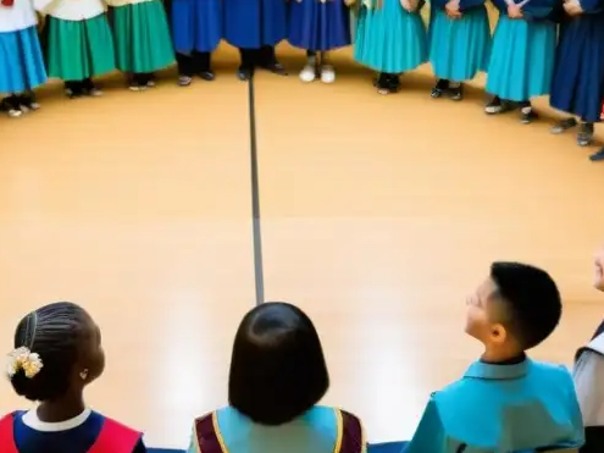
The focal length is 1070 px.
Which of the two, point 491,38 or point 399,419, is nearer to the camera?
point 399,419

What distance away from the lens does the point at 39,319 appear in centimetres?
207

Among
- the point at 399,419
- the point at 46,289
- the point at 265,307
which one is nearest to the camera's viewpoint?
the point at 265,307

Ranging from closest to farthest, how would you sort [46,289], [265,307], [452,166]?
1. [265,307]
2. [46,289]
3. [452,166]

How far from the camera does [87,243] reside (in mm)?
4040

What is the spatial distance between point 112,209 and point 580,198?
75.1 inches

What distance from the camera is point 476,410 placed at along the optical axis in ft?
7.29

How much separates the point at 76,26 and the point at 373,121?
1.55m

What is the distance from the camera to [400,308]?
364 cm

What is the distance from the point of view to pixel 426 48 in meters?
5.42

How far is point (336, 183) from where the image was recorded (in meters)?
4.51

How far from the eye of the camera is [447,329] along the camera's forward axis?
3524 millimetres

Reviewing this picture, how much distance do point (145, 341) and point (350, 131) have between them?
6.40 feet

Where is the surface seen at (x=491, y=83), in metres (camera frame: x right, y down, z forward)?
(0.92, -0.69, 5.13)

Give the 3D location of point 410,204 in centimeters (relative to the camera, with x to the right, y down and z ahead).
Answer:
(44, -9, 434)

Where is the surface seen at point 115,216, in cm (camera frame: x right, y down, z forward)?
(-74, -4, 423)

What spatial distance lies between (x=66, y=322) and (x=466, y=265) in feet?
6.92

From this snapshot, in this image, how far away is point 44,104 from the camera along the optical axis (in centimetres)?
539

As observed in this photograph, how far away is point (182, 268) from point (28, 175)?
110 cm

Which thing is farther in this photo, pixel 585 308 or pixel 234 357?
pixel 585 308

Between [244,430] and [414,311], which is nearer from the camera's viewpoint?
[244,430]

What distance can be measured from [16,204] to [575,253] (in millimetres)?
2211

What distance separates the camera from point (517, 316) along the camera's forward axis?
2.11 m
